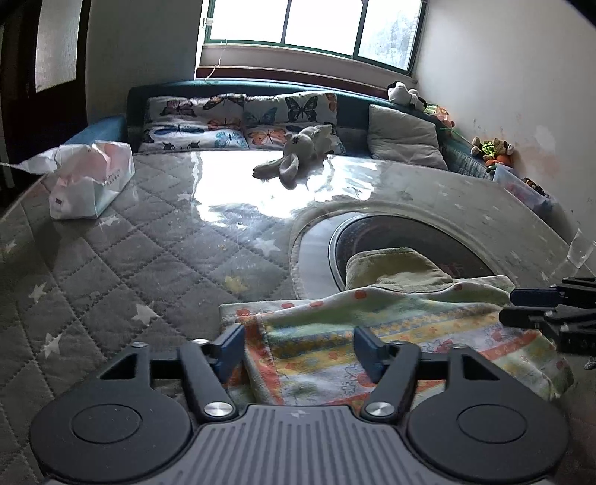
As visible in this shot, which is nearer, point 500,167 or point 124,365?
point 124,365

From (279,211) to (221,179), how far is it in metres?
0.116

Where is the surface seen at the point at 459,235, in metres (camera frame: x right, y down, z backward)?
(0.241, -0.041, -0.367)

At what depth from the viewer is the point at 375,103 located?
5.465ft

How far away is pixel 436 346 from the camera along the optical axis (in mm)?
182

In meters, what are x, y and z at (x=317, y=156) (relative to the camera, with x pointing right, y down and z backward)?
(0.033, -0.205, -0.506)

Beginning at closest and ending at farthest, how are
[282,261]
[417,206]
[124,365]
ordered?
[124,365], [282,261], [417,206]

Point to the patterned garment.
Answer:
(391, 336)

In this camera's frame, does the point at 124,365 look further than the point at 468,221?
No

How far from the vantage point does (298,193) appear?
366mm

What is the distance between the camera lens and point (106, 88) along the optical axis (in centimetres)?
117.3

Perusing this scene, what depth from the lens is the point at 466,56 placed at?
1.549 metres

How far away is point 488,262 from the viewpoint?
1.058 feet

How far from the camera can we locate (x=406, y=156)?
1.659 m

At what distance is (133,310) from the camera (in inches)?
7.24

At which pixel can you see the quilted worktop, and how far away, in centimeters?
(130,261), 22.1 centimeters

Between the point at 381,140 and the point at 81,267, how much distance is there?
188.6 cm

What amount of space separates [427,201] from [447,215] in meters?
0.045

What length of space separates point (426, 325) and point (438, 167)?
6.053ft
